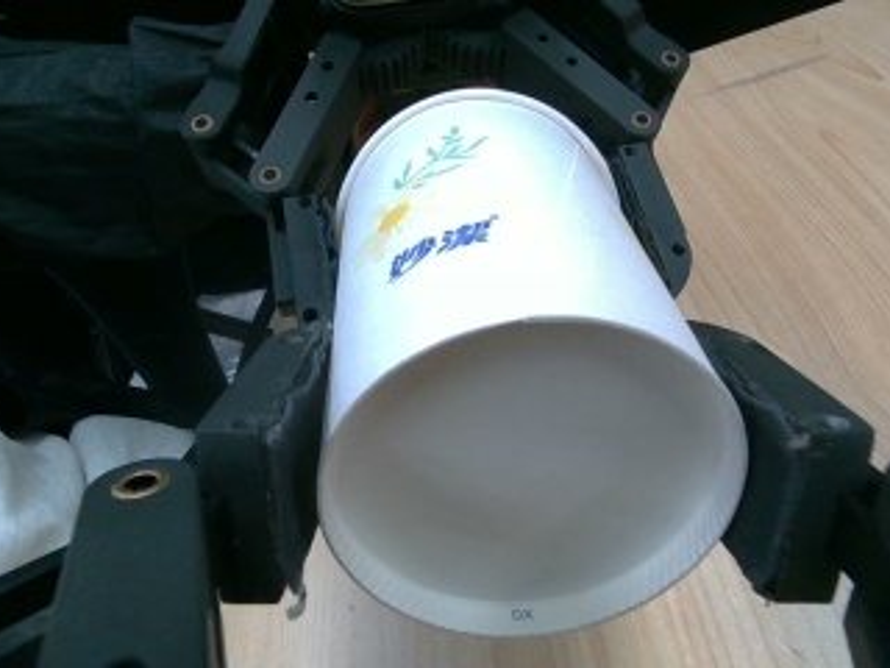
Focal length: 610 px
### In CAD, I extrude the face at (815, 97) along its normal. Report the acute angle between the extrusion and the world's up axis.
0 deg

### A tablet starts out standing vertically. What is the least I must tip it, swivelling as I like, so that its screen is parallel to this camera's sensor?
40 deg

